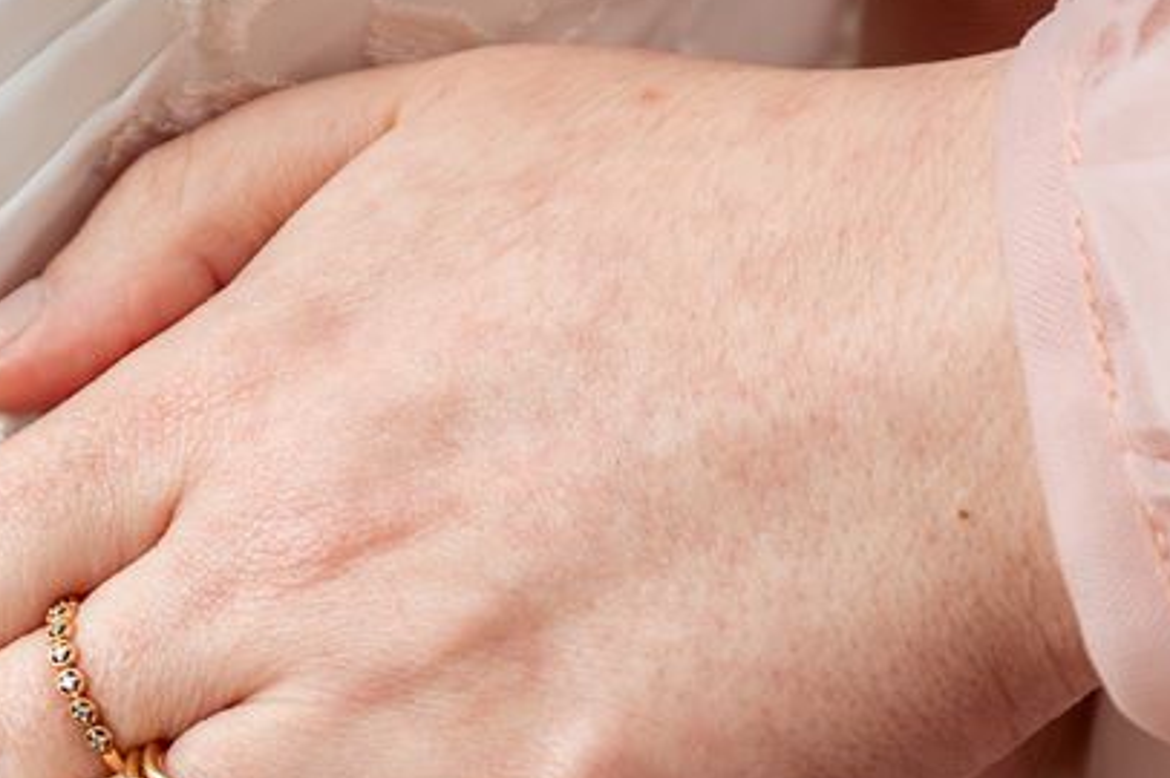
Give me the depth of the sleeve cuff. (in inches)
The depth is 17.9 in.
The sleeve cuff: how long, in inches?
It comes to about 2.8 in.
